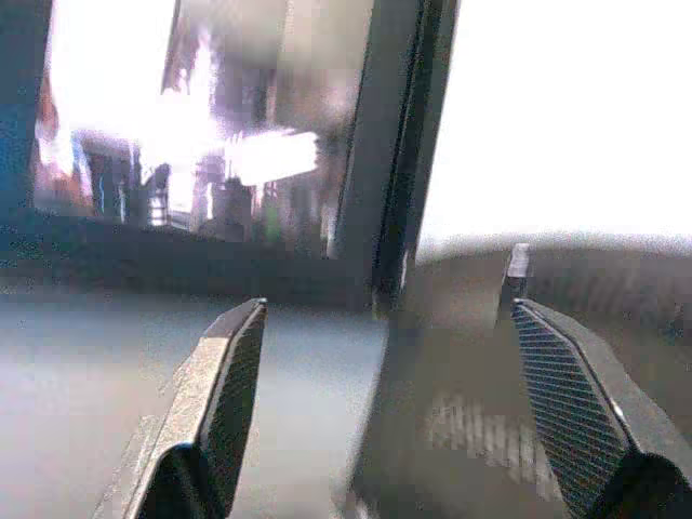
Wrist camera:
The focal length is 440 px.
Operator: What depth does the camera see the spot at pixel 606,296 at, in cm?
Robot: It's about 27cm away.
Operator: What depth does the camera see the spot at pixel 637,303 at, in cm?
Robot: It's about 25cm away.
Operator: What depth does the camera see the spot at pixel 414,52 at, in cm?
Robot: It's about 60cm away.
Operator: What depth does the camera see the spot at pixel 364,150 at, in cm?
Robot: It's about 59cm away.
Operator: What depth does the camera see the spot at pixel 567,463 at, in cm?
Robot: It's about 9cm away.
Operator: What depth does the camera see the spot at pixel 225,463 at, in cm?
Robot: It's about 8cm away.
